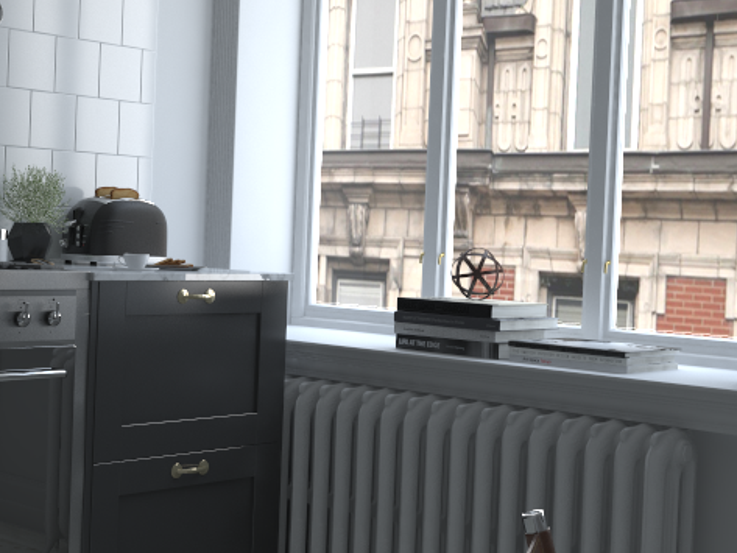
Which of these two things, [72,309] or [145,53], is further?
[145,53]

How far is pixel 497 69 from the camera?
421 centimetres

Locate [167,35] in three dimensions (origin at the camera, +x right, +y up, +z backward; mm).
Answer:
(-632, 761, -4310)

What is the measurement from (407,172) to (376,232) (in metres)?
0.23

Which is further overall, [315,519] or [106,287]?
[315,519]

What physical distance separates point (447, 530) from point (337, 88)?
1669 mm

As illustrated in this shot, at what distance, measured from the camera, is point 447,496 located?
3.68 meters

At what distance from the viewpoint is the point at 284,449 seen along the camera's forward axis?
396cm

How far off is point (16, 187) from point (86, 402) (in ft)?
2.34

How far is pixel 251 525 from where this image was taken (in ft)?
12.6

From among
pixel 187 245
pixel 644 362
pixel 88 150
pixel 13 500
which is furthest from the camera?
pixel 187 245

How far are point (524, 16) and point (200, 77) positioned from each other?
41.2 inches

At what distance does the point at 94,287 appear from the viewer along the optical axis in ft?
11.0

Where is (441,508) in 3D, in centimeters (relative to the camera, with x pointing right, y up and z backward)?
(20, -63, -379)

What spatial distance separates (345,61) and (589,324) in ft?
4.14

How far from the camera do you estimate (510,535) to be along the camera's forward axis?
11.4 feet

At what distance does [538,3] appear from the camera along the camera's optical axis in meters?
4.12

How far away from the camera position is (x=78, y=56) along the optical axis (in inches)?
159

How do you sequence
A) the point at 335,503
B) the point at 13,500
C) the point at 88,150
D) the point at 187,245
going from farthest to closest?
the point at 187,245
the point at 88,150
the point at 335,503
the point at 13,500

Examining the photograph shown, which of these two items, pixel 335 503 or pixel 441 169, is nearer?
pixel 335 503

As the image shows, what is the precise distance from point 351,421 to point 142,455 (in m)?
0.62

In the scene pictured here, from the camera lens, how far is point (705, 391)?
3.21 metres

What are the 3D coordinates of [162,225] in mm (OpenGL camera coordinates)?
(-604, 151, -4022)
